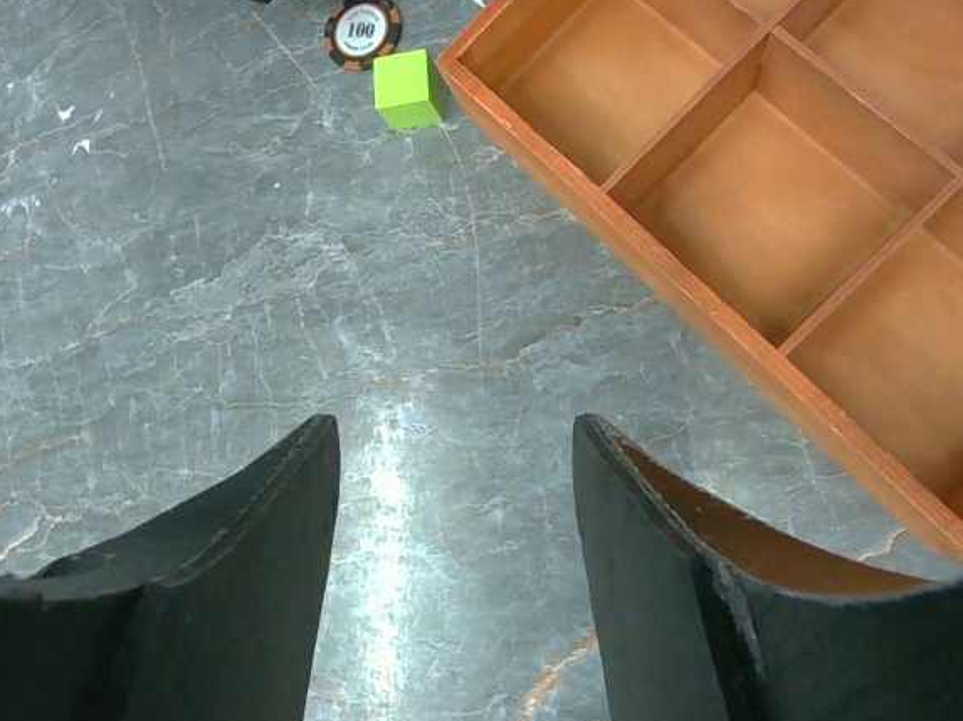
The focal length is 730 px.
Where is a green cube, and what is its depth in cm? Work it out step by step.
Pixel: (404, 73)
Endpoints: (402, 52), (415, 126)
Size in the image = √((415 - 402)² + (126 - 52)²) = 75 px
Actual size ≈ 3.2 cm
Depth = focal length × actual size / size in the image = 730 × 3.2 / 75 = 31.1 cm
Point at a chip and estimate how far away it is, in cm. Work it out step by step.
Pixel: (363, 24)
Endpoints: (334, 60), (391, 3)
Size in the image = √((391 - 334)² + (60 - 3)²) = 81 px
Actual size ≈ 3.9 cm
Depth = focal length × actual size / size in the image = 730 × 3.9 / 81 = 35.1 cm
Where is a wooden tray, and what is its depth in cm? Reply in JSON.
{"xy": [849, 125], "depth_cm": 26.3}
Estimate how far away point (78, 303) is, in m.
0.379
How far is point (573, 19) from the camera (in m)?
0.324
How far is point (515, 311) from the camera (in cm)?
31.8
